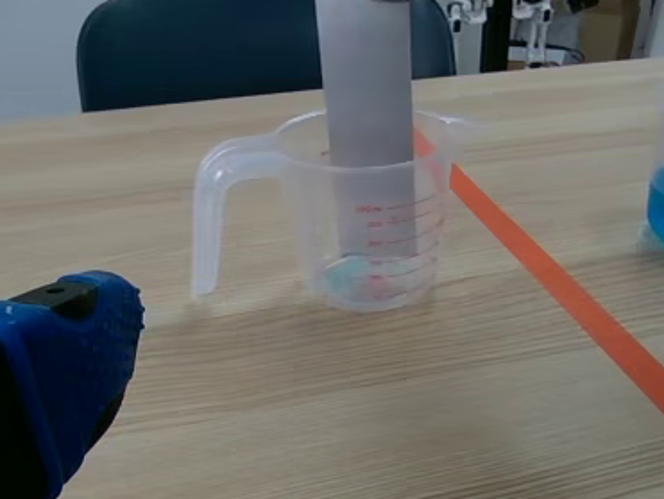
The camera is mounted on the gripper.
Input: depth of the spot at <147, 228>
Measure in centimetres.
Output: 47.7
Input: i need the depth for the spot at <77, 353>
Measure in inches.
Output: 3.8
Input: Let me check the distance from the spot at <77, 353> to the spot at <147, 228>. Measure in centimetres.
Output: 39.2
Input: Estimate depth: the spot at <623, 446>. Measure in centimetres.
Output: 27.8
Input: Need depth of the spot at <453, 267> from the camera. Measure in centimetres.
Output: 41.4
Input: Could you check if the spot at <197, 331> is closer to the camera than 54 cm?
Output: Yes.
